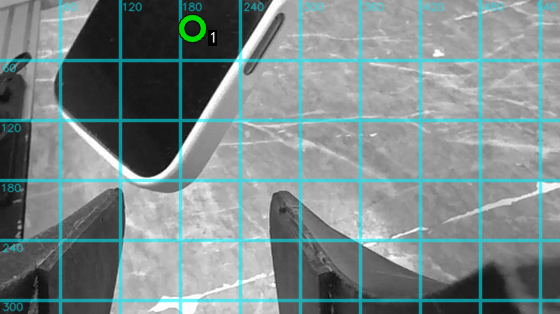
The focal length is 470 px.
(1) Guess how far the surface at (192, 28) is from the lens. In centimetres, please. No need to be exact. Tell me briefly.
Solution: The surface at (192, 28) sits 14 cm from the camera.
